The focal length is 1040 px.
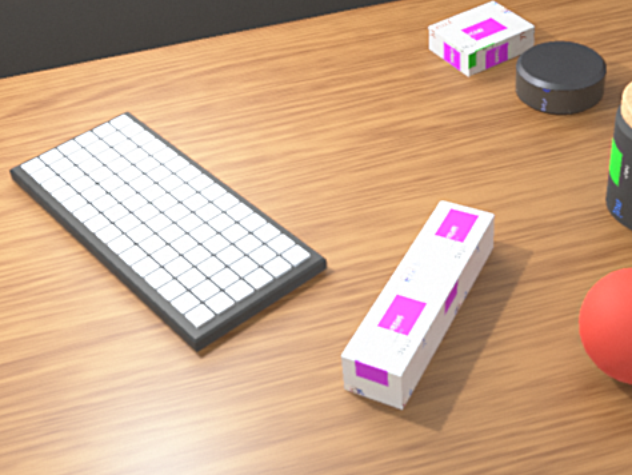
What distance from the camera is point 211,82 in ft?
3.513

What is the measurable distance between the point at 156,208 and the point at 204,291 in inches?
4.73

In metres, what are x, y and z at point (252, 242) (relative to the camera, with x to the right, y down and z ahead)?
(-0.052, 0.004, 0.854)

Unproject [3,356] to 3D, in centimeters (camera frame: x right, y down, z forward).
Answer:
(-23.9, 9.1, 80.5)

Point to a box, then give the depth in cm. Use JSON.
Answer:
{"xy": [418, 306], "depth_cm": 75.7}

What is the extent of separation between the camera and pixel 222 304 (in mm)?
803

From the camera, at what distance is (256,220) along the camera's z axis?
34.40 inches

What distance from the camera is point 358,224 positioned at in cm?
88.5

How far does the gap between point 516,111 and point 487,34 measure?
0.341ft

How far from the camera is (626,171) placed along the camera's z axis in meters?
0.816

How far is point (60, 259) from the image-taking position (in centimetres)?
88.3

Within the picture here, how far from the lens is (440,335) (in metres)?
0.774

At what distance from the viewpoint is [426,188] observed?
0.914 m

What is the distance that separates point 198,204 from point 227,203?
2.5 centimetres

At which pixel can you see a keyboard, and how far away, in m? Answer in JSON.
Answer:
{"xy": [168, 228], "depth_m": 0.875}
